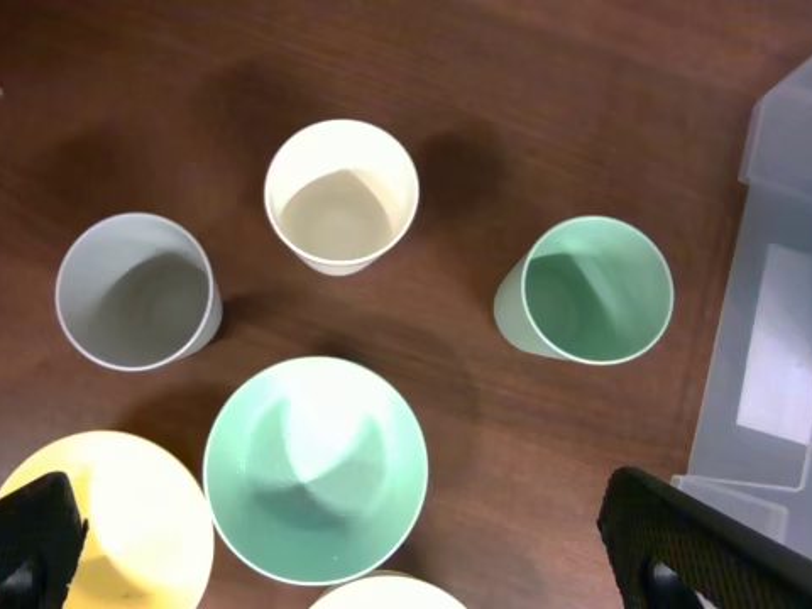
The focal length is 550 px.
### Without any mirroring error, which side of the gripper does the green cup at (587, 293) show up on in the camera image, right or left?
right

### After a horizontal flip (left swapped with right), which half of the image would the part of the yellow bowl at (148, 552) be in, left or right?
right

